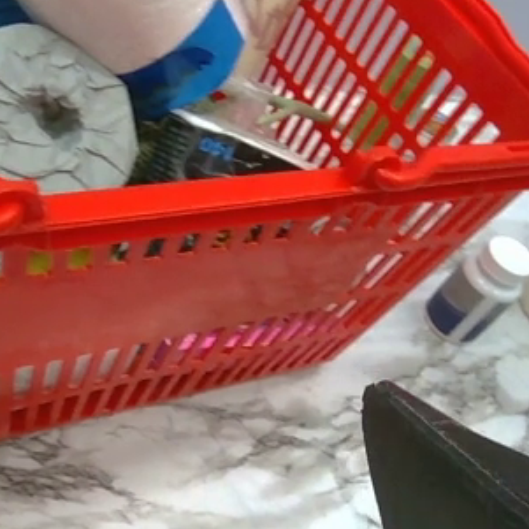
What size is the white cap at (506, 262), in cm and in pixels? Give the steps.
Real size: about 3.8 cm
Endpoints: (487, 243), (524, 280)
Size in the image = sqrt((524 - 487)^2 + (280 - 243)^2) = 52 px
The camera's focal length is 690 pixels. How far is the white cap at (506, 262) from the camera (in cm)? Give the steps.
Depth = focal length * real size / size in the image = 690 * 3.8 / 52 = 50.4 cm
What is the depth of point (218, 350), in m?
0.398
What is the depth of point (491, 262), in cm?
50.9
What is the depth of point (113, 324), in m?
0.321
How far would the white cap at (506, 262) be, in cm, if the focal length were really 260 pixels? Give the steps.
Depth = focal length * real size / size in the image = 260 * 3.8 / 52 = 19.0 cm
